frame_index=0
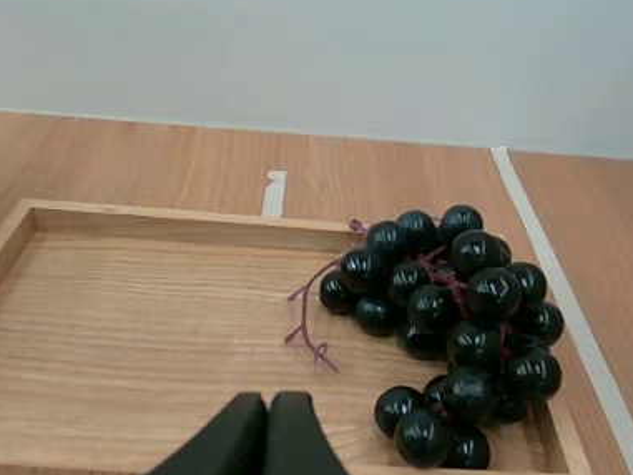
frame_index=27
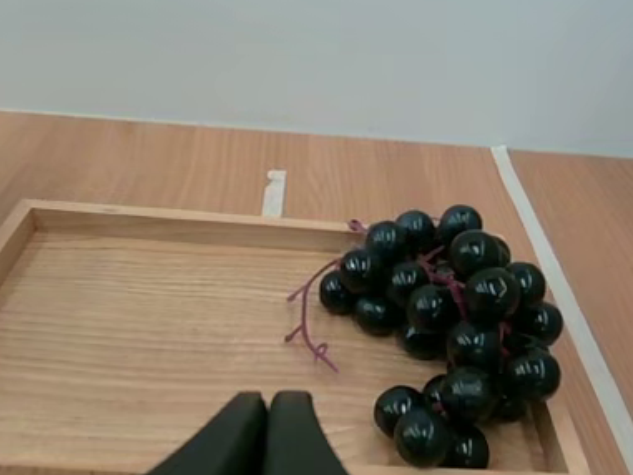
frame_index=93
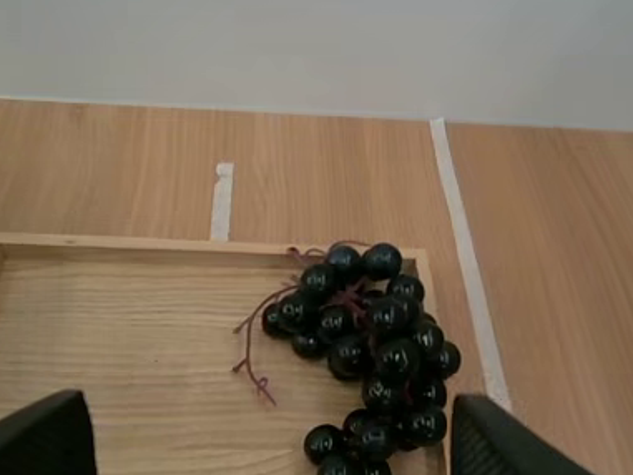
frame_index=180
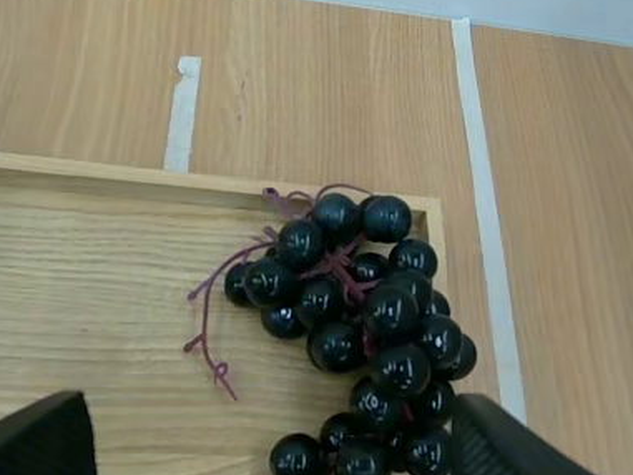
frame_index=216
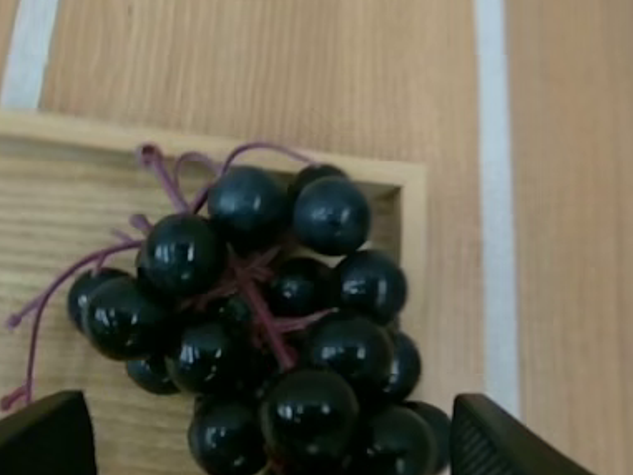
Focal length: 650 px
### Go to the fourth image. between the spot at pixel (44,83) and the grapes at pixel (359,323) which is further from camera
Probably the spot at pixel (44,83).

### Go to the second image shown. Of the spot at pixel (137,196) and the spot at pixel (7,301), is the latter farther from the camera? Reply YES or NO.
NO

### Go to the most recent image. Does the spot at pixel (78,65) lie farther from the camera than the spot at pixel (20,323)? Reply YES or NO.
YES

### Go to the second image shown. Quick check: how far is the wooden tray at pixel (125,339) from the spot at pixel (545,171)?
Looks like 31.9 cm.

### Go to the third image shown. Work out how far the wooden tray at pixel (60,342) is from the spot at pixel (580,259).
Around 33.2 cm, point to point.

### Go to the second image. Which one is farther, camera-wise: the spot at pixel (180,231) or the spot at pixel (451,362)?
The spot at pixel (180,231) is further.

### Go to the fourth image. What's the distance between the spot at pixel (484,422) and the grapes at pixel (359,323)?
It's about 15.1 cm.

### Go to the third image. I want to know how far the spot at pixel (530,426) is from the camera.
I'd estimate 35.2 cm.

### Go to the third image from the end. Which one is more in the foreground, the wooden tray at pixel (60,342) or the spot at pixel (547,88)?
The wooden tray at pixel (60,342), it seems.

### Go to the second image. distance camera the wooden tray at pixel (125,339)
I'd say 28.8 cm.

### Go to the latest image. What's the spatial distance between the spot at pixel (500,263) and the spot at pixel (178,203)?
About 11.3 cm, straight-line.

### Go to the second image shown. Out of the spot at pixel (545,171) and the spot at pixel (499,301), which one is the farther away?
The spot at pixel (545,171), by depth.

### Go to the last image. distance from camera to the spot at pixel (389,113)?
Somewhere near 23.2 cm.

